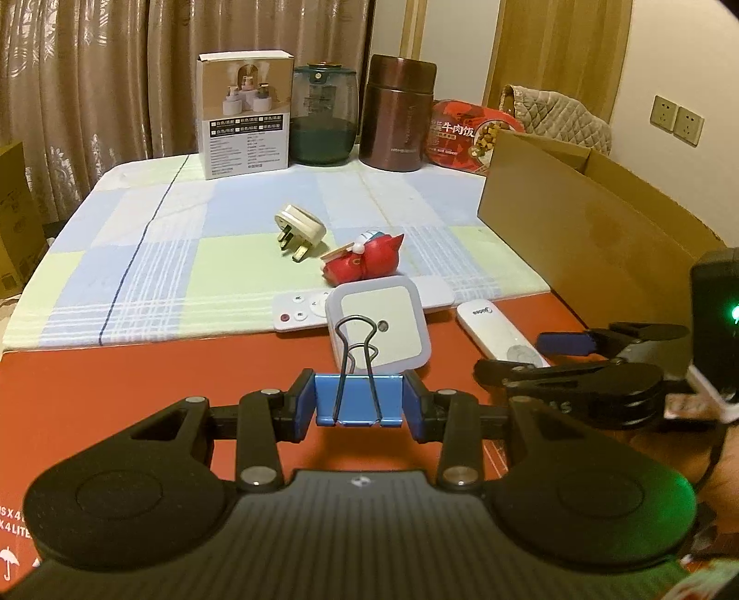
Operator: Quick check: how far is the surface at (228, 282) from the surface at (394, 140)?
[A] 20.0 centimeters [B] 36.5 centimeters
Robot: B
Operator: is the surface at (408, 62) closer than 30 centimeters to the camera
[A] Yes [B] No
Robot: B
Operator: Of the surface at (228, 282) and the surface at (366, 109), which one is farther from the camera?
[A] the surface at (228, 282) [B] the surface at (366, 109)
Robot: B
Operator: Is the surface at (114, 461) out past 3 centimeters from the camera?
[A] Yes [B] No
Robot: A
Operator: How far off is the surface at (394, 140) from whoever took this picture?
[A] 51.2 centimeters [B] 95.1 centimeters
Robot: A
